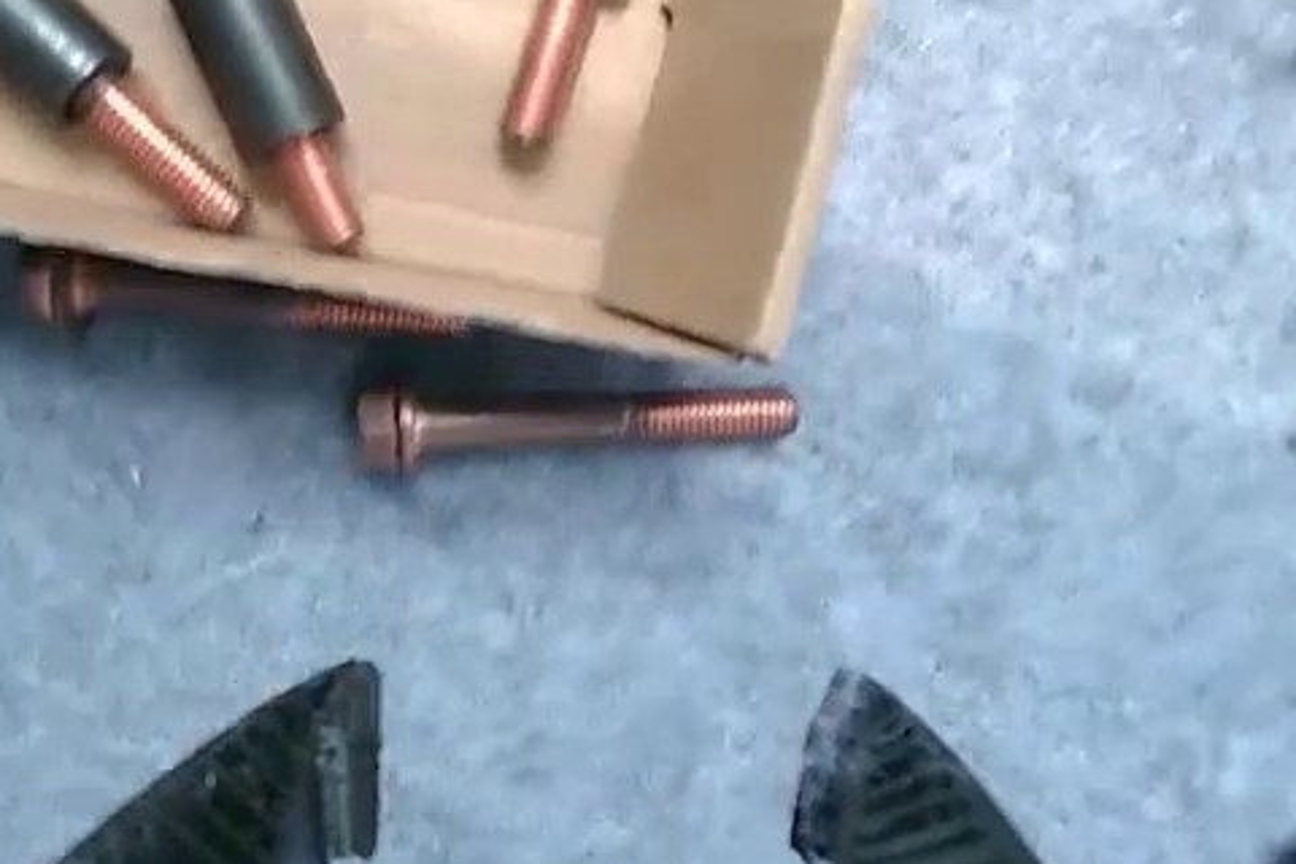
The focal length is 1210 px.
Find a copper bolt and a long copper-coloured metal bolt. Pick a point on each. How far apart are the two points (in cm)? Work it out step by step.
Copper bolt: at (71, 290), depth ≈ 19.7 cm
Long copper-coloured metal bolt: at (403, 427), depth ≈ 20.0 cm
Difference across the image ≈ 5.8 cm
Depth difference = 20.0 - 19.7 = 0.3 cm
Total distance = sqrt(difference across the image^2 + depth difference^2) = sqrt(5.8^2 + 0.3^2) = 5.8 cm
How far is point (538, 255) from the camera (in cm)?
20.5
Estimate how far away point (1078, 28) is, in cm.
19.8
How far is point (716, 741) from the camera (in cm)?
22.7
